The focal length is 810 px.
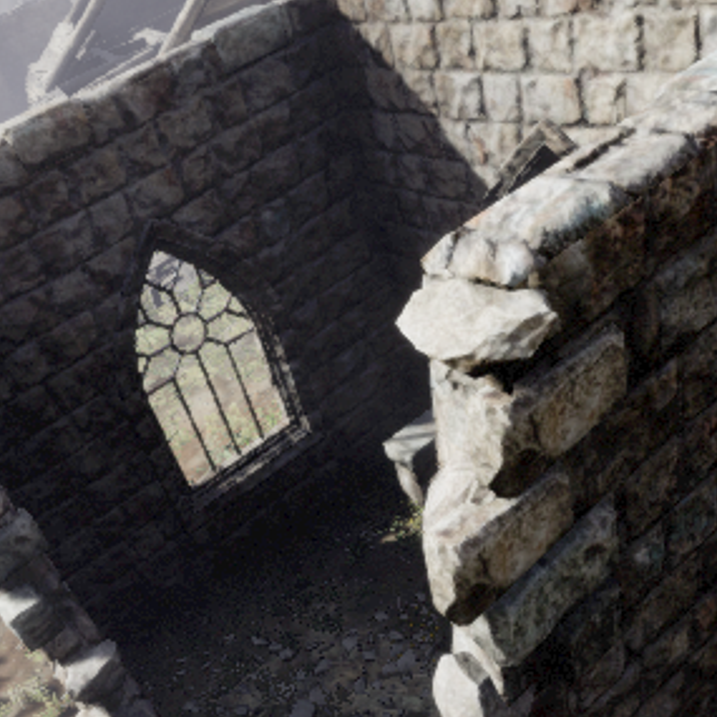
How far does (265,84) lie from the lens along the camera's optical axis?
8.20 metres

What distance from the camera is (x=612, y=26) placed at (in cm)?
626

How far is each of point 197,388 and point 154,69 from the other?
26.1 feet

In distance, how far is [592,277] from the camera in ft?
9.55

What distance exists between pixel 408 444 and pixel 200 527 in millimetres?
2593

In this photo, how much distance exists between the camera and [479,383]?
2.95 m

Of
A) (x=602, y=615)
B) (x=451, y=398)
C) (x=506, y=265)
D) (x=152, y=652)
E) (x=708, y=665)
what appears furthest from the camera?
(x=152, y=652)

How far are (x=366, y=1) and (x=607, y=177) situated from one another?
570 cm

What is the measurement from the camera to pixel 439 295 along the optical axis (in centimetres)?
284

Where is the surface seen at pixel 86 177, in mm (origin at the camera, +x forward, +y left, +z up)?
(7242, 2481, 1600)

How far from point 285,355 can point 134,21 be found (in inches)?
1085

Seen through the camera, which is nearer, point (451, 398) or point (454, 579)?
point (454, 579)

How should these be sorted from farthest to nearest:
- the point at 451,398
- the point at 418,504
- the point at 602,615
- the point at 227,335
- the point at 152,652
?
the point at 227,335, the point at 418,504, the point at 152,652, the point at 602,615, the point at 451,398

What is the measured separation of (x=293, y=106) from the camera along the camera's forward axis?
8.47m

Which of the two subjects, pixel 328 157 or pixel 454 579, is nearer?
pixel 454 579

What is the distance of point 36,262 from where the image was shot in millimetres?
7121

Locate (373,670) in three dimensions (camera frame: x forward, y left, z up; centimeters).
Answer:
(767, -12, -309)

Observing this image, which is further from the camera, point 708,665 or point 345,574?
point 345,574

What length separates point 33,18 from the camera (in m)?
48.5

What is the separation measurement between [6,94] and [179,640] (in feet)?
155

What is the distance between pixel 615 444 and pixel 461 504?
731 mm

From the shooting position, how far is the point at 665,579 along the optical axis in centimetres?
402

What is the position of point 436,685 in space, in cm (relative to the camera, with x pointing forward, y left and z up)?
(369, -35, -155)
